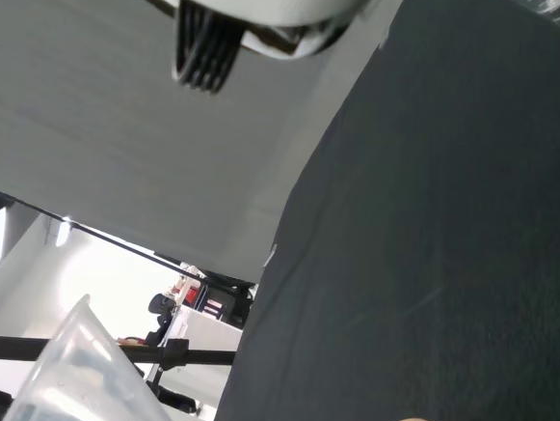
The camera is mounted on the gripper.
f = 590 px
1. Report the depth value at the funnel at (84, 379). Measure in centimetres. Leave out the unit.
13.5
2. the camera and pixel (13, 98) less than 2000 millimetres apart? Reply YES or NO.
YES.
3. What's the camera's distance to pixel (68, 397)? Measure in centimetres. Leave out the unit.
13.1
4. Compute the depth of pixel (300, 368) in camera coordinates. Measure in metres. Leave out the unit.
0.437
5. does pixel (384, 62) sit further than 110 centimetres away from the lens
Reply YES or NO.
NO.
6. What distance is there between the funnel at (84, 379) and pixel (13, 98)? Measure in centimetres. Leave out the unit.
113.7
